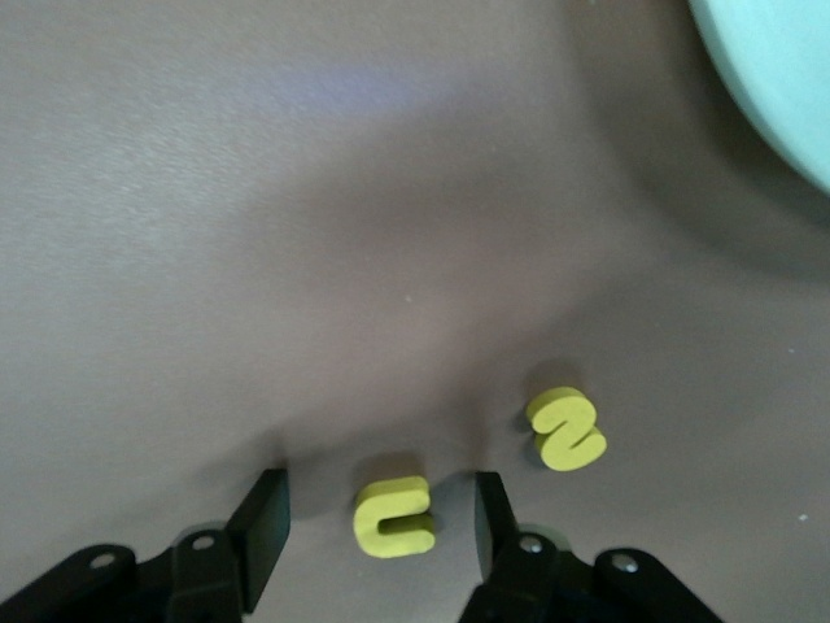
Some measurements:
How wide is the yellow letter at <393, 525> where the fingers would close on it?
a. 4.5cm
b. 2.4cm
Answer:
b
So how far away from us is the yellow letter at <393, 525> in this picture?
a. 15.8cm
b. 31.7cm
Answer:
a
